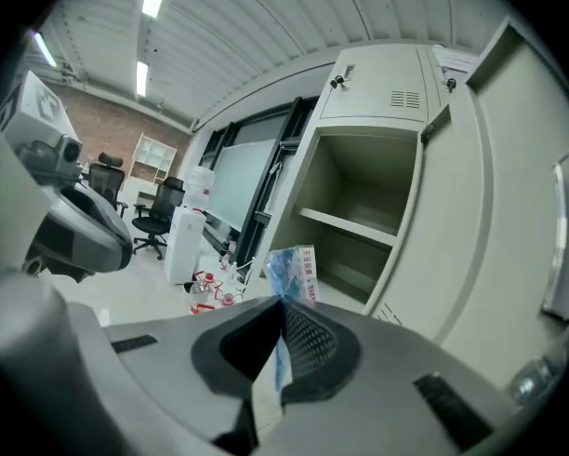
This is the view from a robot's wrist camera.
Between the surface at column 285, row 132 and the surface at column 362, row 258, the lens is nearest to the surface at column 362, row 258.
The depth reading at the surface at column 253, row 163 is 178 centimetres.
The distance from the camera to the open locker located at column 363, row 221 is 59 centimetres.
